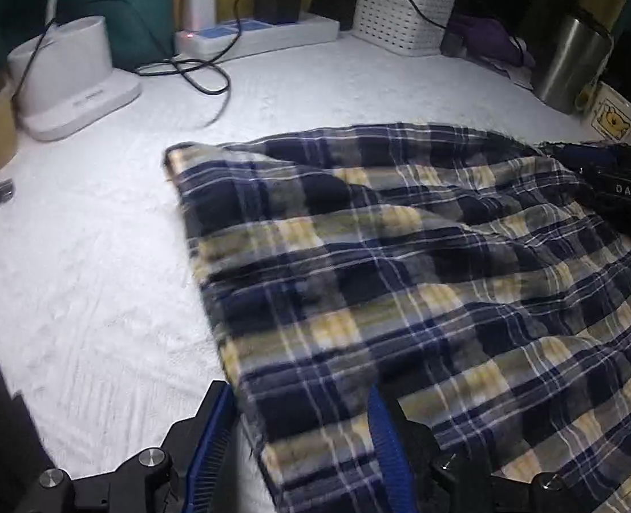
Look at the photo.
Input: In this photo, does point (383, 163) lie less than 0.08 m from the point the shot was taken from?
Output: no
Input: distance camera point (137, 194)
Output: The camera is 17.8 cm from point (137, 194).
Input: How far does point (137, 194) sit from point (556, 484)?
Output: Roughly 22.0 cm.
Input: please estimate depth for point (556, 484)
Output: Roughly 5.7 cm.
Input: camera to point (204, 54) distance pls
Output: Point (204, 54) sits about 29.2 cm away.
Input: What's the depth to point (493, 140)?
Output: About 21.4 cm.
